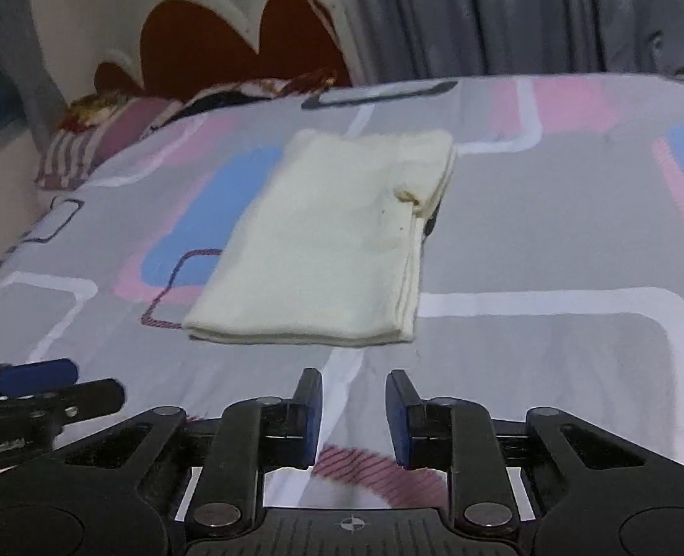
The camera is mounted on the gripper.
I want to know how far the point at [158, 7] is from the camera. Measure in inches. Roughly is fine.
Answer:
63 inches.
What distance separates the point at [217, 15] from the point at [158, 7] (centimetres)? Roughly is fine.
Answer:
31 centimetres.
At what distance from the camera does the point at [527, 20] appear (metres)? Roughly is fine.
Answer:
1.23 metres.
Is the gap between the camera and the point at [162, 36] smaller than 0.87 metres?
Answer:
No.
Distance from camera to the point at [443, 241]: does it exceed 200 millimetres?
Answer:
Yes.
